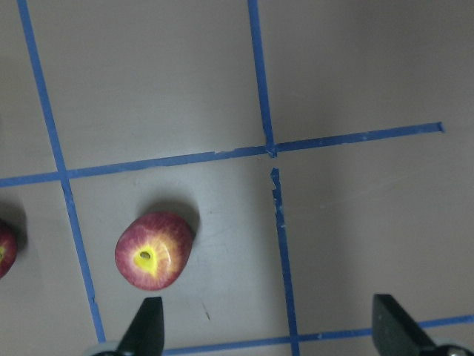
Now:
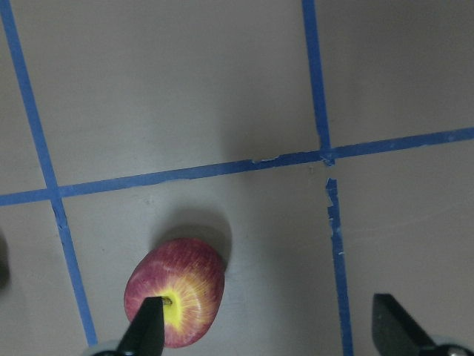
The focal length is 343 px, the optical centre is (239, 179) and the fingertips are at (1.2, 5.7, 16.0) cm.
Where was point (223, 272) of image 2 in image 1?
[191, 238]
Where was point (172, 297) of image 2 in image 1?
[150, 252]
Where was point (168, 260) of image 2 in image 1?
[147, 224]
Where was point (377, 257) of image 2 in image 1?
[310, 230]
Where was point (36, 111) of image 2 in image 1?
[51, 111]
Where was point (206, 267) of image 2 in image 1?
[175, 230]
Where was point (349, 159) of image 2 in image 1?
[288, 153]
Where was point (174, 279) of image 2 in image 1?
[151, 238]
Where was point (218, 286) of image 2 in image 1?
[185, 245]
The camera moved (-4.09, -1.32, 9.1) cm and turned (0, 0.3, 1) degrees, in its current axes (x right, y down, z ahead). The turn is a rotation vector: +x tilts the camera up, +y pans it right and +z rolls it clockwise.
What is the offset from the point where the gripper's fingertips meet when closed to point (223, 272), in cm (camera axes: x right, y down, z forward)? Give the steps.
Same point in image 1: (191, 238)
Lens distortion: small
Corrected for the turn = (191, 238) rotated by (0, -0.3, -1) degrees = (190, 239)
Disparity in x = 190 - 223 = -33 px
Pixels from centre = 190 - 239 = -49 px
Depth = (focal length * move right - pixels from centre * move ahead) / disparity = (343 * (-4.09) - (-49) * 9.1) / (-33) = (-1402.87 - (-445.9)) / (-33) = -956.97 / (-33) = 29.0 cm
Right of the camera = (x - centre x) * depth / focal length = (223 - 239) * 29.0 / 343 = -1.4 cm
Down from the camera = (y - centre y) * depth / focal length = (272 - 179) * 29.0 / 343 = 7.9 cm
Offset = (right, down, depth) - fingertips = (-1.4, 7.9, 29.0) - (1.2, 5.7, 16.0) = (-2.6, 2.2, 13.0) cm
Would the fingertips close on that exact spot? no
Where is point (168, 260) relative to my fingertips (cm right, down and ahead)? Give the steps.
Same point in image 1: (147, 224)
Lens distortion: small
Corrected for the turn = (147, 224) rotated by (0, -0.3, -1) degrees = (146, 226)
Disparity in y = 226 - 260 = -34 px
Pixels from centre = 226 - 179 = 47 px
Depth = (focal length * move down - pixels from centre * move ahead) / disparity = (343 * (-1.32) - 47 * 9.1) / (-34) = (-452.76 - 427.7) / (-34) = -880.46 / (-34) = 25.9 cm
Right of the camera = (x - centre x) * depth / focal length = (168 - 239) * 25.9 / 343 = -5.4 cm
Down from the camera = (y - centre y) * depth / focal length = (260 - 179) * 25.9 / 343 = 6.1 cm
Offset = (right, down, depth) - fingertips = (-5.4, 6.1, 25.9) - (1.2, 5.7, 16.0) = (-6.6, 0.4, 9.9) cm
Would the fingertips close on that exact spot? no
